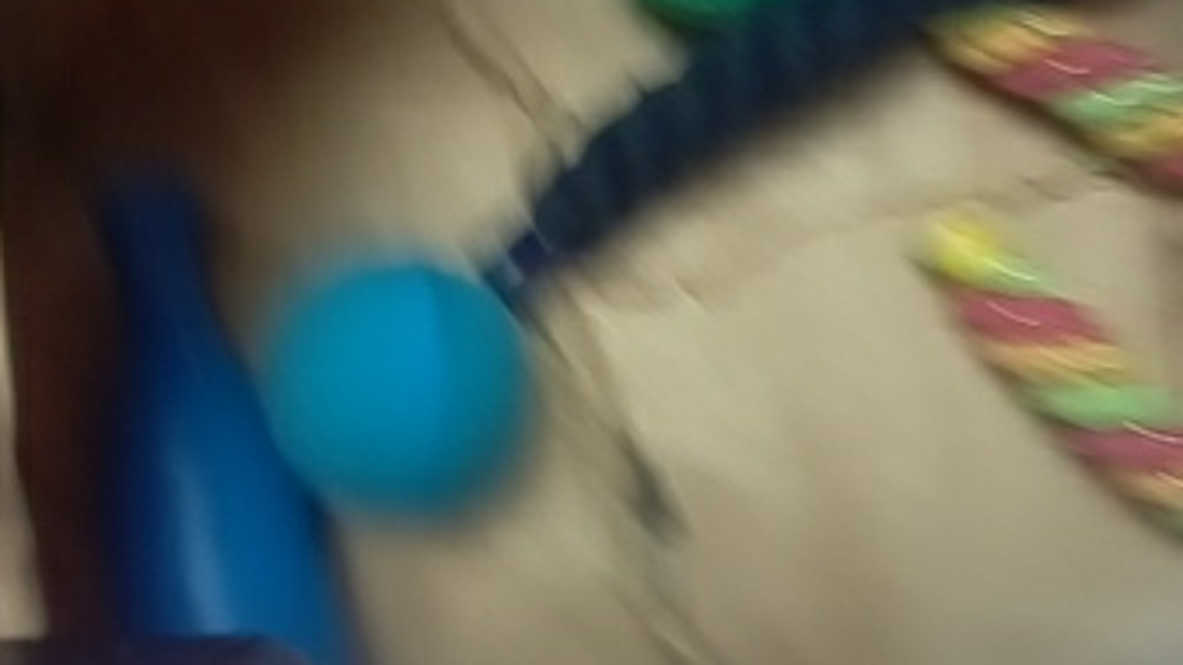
The depth of the blue ball located at column 390, row 376 is 15.7 centimetres.
A gripper closing on the blue ball located at column 390, row 376 needs an opening of about 3.8 centimetres.
Seen from the camera, the bright blue cylinder toy located at column 222, row 551 lies at a depth of 16.1 centimetres.
